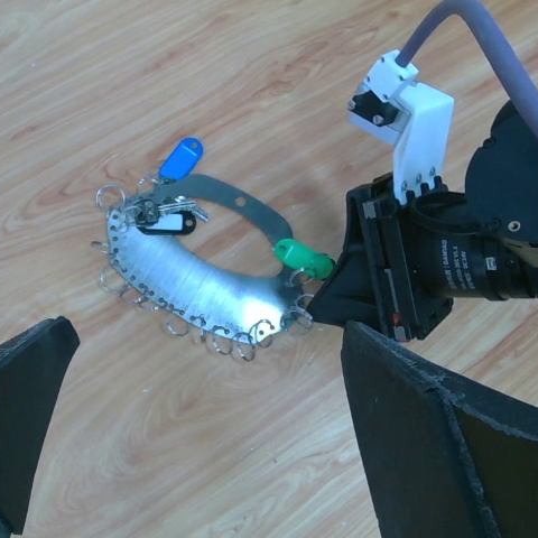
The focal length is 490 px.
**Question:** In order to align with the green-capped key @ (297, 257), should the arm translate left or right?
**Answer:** right

